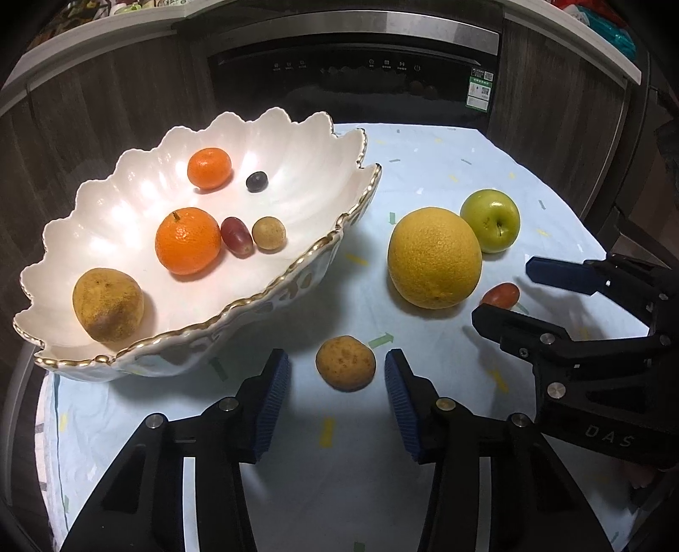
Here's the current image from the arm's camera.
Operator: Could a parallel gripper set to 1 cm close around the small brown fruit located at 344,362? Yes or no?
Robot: no
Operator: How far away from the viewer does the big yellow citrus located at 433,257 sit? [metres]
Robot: The depth is 0.12 m.
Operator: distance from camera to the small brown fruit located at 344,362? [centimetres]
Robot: It's 11 cm away.
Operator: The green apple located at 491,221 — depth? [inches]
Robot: It's about 6 in away.
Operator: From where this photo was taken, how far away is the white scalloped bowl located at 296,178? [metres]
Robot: 0.21 m from the camera.
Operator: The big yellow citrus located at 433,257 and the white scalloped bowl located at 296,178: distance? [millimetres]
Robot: It's about 148 mm.
